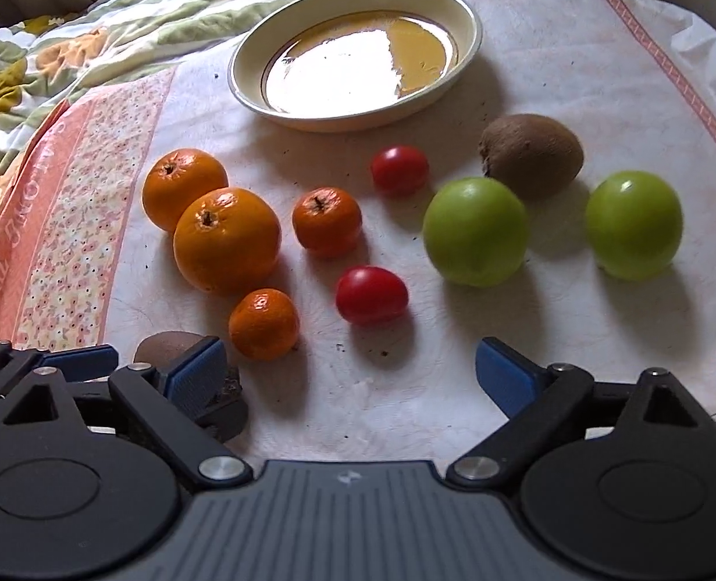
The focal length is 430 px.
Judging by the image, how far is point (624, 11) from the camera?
11.41 inches

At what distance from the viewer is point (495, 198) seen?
18.4 cm

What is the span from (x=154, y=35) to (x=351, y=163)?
0.786 metres

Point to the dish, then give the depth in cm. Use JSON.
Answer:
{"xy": [248, 63], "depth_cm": 31.6}

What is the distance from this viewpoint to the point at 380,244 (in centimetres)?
24.4

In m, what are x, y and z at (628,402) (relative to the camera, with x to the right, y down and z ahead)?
(0.056, 0.025, 0.076)

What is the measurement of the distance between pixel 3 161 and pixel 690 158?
3.891ft

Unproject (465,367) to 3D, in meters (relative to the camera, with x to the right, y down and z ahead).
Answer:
(0.052, 0.038, 0.204)

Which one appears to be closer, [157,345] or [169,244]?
[157,345]

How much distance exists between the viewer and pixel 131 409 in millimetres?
73

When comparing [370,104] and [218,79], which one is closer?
[370,104]

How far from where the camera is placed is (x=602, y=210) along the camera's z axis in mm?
184

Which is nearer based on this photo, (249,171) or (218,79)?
(249,171)

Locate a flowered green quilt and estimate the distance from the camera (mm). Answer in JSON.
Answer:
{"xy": [108, 17], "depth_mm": 915}

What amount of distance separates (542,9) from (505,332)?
0.316m

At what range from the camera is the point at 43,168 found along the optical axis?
35.9 centimetres

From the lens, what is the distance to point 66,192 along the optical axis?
13.13 inches

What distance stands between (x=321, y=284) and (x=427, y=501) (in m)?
0.190

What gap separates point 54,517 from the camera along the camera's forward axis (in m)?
0.040
